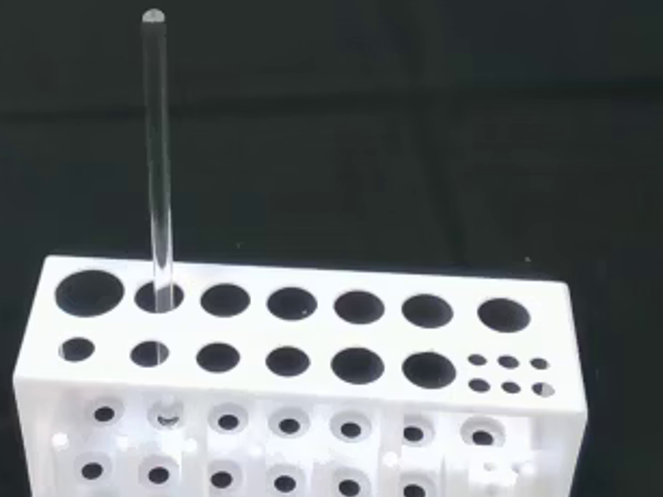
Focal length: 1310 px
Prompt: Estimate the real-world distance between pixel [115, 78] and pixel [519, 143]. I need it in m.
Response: Estimated: 0.251m.

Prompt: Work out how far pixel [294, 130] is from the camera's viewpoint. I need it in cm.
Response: Roughly 78.3cm.

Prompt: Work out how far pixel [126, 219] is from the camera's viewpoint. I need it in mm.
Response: Roughly 724mm.

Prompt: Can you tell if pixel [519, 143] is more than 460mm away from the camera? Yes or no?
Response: Yes.

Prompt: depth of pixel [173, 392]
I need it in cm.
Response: Depth: 53.2cm.

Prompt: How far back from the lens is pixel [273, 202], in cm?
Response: It's about 73.8cm away.

